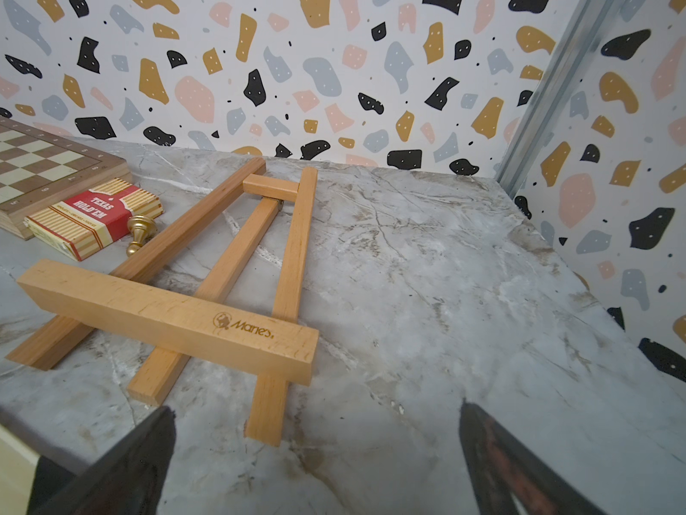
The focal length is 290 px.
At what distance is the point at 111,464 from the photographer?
0.210 feet

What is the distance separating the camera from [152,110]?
0.418 metres

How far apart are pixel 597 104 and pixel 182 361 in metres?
0.514

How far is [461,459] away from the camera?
0.583 ft

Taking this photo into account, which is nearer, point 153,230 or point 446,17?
point 153,230

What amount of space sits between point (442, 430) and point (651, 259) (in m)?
0.286

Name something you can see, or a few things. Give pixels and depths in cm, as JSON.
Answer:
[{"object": "easel", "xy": [162, 312], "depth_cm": 16.1}, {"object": "red card box", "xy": [95, 216], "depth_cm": 25.1}, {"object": "chessboard", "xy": [1, 165], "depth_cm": 26.7}]

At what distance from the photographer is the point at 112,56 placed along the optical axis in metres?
0.374

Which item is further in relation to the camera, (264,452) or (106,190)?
(106,190)

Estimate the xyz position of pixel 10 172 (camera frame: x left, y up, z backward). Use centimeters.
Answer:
(33.4, 7.9, -26.0)

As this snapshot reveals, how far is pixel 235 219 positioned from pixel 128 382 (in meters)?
0.179

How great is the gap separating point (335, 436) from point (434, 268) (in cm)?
18.1

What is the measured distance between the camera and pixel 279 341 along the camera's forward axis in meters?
0.159

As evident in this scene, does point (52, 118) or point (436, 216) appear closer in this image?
point (436, 216)

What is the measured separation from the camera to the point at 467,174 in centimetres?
50.3

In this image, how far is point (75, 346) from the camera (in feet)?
0.603

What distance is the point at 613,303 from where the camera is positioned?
0.340m

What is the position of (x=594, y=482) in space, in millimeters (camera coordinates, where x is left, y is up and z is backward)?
(-144, -121, -182)
